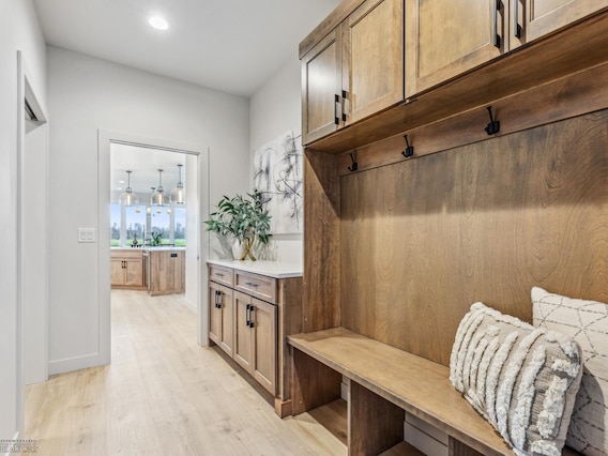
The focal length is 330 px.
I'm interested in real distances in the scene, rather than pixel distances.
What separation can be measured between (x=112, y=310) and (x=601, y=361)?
5548mm

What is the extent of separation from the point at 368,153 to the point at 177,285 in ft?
18.0

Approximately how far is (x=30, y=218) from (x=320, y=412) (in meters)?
2.62

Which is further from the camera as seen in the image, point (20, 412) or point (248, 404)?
point (248, 404)

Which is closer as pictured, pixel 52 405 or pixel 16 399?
pixel 16 399

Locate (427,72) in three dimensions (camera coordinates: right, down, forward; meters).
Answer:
(0.49, -0.62, 1.28)

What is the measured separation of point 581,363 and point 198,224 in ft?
10.8

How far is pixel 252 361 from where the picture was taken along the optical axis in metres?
2.43

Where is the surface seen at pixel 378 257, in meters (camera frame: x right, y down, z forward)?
(0.45, 0.18, 1.95)

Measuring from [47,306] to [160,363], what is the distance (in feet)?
3.31

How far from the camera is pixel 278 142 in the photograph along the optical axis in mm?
3098

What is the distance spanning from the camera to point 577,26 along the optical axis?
88cm

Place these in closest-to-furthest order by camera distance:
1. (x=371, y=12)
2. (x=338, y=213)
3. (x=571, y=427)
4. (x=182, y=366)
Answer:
(x=571, y=427) < (x=371, y=12) < (x=338, y=213) < (x=182, y=366)

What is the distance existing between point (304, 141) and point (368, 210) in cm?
60

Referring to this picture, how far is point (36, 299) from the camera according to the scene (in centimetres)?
264

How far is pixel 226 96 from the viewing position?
3657 mm

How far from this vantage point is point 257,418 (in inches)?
82.0

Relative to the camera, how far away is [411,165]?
1.75 m

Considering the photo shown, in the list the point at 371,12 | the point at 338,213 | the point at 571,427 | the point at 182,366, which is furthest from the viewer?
the point at 182,366

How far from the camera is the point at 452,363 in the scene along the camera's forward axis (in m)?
1.32

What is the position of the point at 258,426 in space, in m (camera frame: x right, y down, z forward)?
(-0.27, 1.20, 1.99)

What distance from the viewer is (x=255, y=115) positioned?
364 centimetres

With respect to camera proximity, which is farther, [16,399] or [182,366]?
[182,366]
